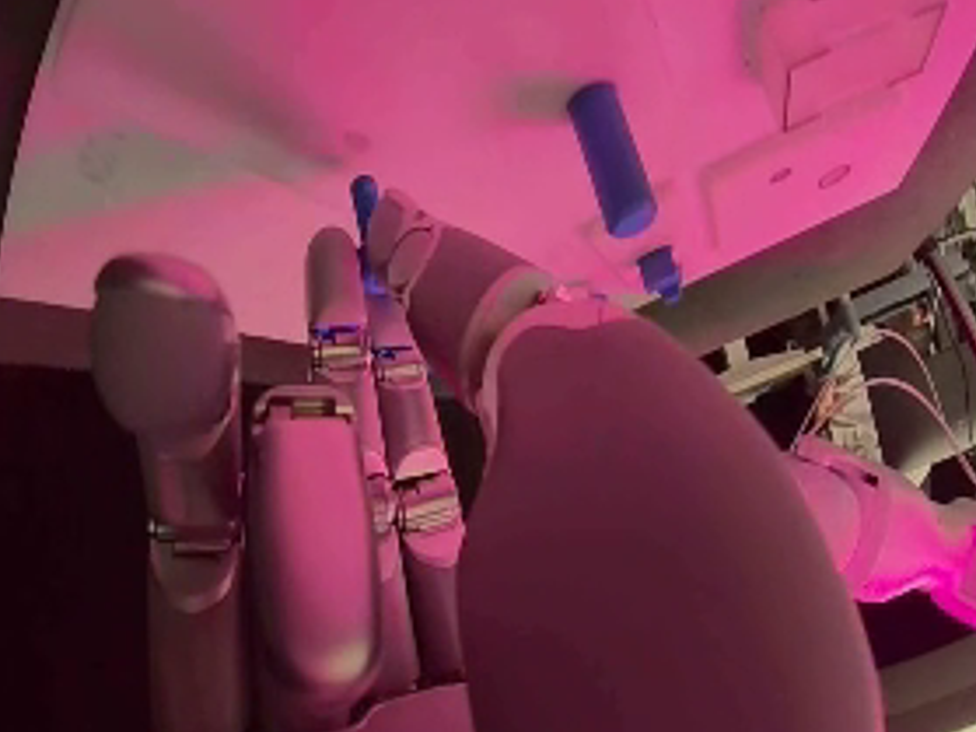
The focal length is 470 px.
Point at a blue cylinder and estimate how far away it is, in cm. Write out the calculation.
Location: (606, 141)
Edge pixels: (587, 85), (636, 231)
Apparent size = √((636 - 587)² + (231 - 85)²) = 154 px
Actual size ≈ 4.0 cm
Depth = focal length · actual size / apparent size = 470 · 4.0 / 154 = 12.2 cm
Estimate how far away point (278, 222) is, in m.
0.16
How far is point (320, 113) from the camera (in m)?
0.12
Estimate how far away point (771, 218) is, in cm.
27.1
